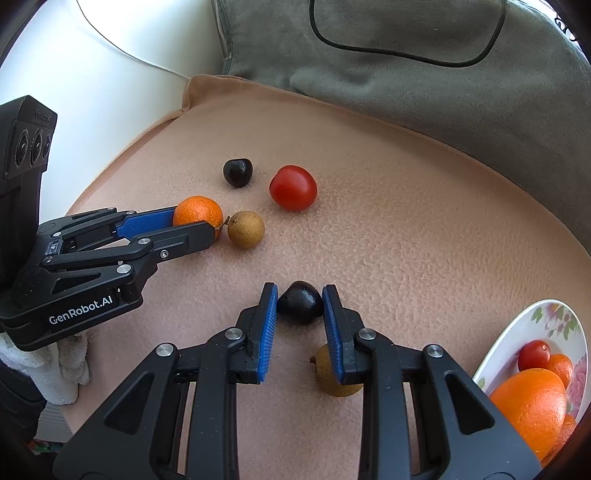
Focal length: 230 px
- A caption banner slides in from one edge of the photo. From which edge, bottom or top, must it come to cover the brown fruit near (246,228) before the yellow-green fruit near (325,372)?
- Top.
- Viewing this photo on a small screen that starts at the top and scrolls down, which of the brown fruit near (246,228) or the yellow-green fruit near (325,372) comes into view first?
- The brown fruit.
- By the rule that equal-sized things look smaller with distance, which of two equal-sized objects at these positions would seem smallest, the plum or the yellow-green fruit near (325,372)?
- The plum.
